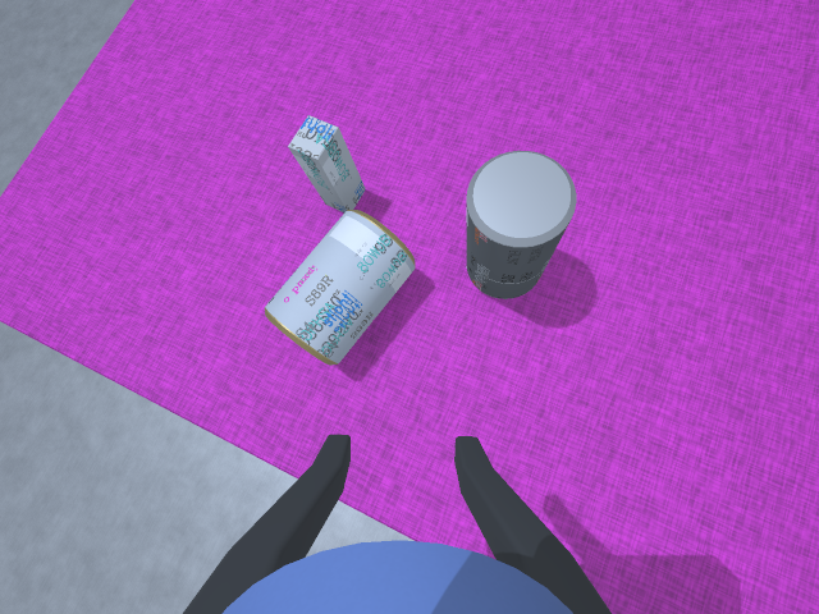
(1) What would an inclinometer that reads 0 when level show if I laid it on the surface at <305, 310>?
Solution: around 8 deg
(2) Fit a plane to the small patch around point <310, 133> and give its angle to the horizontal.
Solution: around 0 deg
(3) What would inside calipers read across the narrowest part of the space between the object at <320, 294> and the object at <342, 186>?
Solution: around 1 in
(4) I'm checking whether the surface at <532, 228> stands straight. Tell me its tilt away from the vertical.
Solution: around 90 deg
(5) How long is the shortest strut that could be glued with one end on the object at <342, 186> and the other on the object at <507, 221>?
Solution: around 5 in
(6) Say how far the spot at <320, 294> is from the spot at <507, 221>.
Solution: around 6 in
